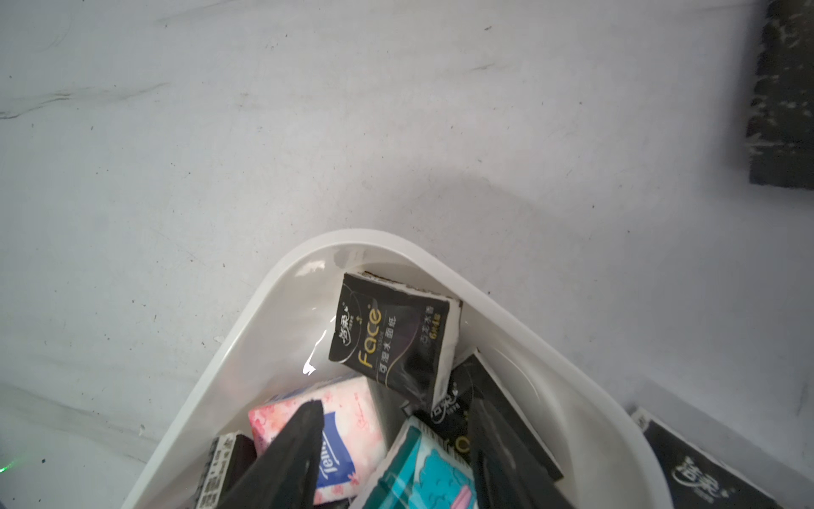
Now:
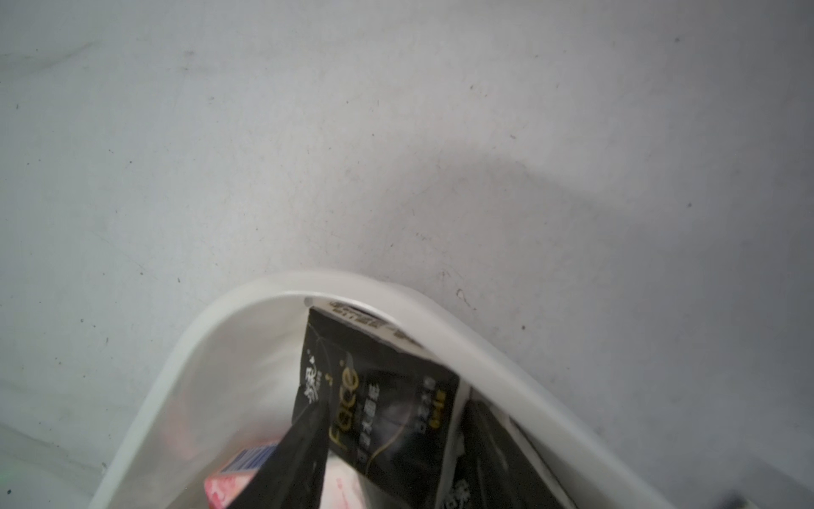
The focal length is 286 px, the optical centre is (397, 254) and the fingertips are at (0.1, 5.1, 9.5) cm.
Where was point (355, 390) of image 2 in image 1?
[378, 323]
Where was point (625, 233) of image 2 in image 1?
[554, 226]
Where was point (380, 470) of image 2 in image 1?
[396, 374]
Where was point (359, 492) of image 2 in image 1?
[370, 400]
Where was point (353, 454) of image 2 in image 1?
[376, 368]
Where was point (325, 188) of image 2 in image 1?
[346, 194]
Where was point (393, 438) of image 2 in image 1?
[405, 349]
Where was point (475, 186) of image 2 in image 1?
[455, 194]
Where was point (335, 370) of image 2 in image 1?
[363, 312]
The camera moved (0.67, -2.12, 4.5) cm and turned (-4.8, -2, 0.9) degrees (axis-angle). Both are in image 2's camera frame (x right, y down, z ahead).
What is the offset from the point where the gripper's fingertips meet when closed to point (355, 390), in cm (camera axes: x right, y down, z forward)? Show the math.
Same point in image 1: (378, 323)
Lens distortion: small
Without the rotation = (378, 323) rotated by (4.8, 2, -0.9) degrees = (389, 298)
Shift in y = 298 - 390 = -92 px
Pixels from centre = 298 - 254 = 44 px
Depth = (focal length * move down - pixels from centre * move ahead) / shift = (286 * (-2.12) - 44 * 4.5) / (-92) = (-606.32 - 198) / (-92) = -804.32 / (-92) = 8.7 cm
Right of the camera ≈ -1.3 cm
Down from the camera ≈ 3.9 cm
Offset = (right, down, depth) - fingertips = (-1.3, 3.9, 8.7) - (0.1, 5.1, 9.5) = (-1.4, -1.2, -0.8) cm
Would the fingertips close on that exact spot? maybe
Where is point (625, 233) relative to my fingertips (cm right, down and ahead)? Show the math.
Same point in image 1: (554, 226)
Lens distortion: small
Without the rotation = (554, 226) rotated by (4.8, 2, -0.9) degrees = (569, 198)
Shift in x = 569 - 625 = -56 px
Pixels from centre = 569 - 397 = 172 px
Depth = (focal length * move right - pixels from centre * move ahead) / shift = (286 * 0.67 - 172 * 4.5) / (-56) = (191.62 - 774) / (-56) = -582.38 / (-56) = 10.4 cm
Right of the camera = (x - centre x) * depth / focal length = (625 - 397) * 10.4 / 286 = 8.3 cm
Down from the camera = (y - centre y) * depth / focal length = (233 - 254) * 10.4 / 286 = -0.8 cm
Offset = (right, down, depth) - fingertips = (8.3, -0.8, 10.4) - (0.1, 5.1, 9.5) = (8.2, -5.9, 0.9) cm
Would the fingertips close on that exact spot? no
